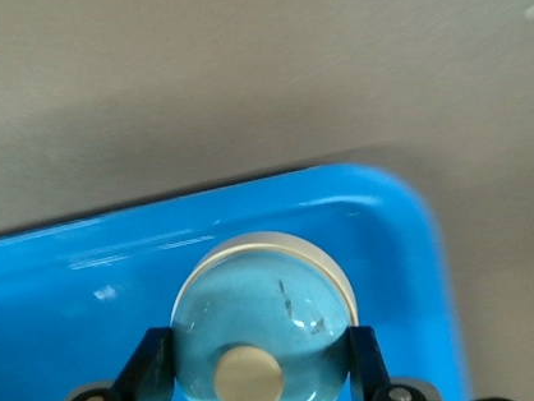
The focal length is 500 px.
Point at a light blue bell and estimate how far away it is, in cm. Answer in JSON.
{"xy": [261, 341], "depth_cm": 13.6}
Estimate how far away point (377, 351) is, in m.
0.14
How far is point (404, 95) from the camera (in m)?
0.21
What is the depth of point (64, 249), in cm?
19.7
